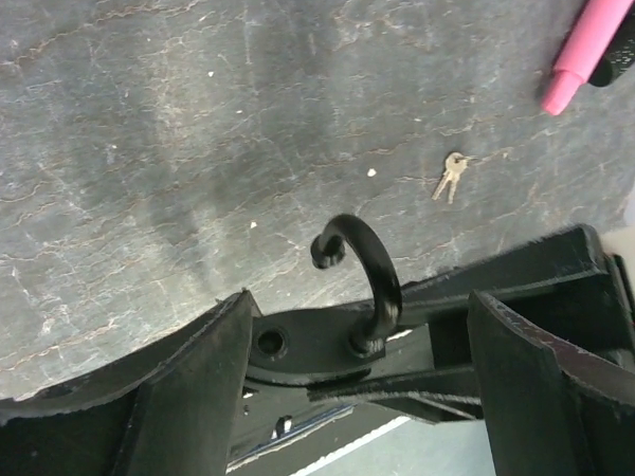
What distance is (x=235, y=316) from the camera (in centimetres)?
12.8

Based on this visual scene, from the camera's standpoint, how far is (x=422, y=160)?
14.37 inches

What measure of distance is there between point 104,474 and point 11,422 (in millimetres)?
22

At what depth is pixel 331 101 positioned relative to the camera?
303 millimetres

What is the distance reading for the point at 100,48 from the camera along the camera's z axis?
23.0cm

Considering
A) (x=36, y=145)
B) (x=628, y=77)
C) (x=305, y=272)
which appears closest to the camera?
(x=36, y=145)

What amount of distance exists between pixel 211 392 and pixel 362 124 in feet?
0.816

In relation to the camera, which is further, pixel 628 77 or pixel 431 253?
pixel 628 77

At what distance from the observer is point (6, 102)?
22.0 cm

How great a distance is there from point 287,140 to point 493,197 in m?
0.235

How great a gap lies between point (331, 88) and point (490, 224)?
237 mm

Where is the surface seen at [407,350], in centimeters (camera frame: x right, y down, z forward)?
(4.3, 5.3, 21.1)

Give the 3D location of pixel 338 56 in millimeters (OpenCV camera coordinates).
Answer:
(14, -116, 293)

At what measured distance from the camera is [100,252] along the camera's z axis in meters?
0.266

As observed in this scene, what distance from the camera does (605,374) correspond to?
0.245 feet

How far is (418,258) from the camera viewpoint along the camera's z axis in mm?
410

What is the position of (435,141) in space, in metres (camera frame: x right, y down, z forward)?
(0.096, -0.079, 0.365)

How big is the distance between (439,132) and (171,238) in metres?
0.218

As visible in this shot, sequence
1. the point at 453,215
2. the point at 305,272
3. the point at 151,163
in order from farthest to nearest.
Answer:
the point at 453,215 > the point at 305,272 > the point at 151,163

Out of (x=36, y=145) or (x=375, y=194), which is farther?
(x=375, y=194)

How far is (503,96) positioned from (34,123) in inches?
13.37

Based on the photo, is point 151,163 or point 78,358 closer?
point 151,163

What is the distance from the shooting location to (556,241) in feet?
0.575
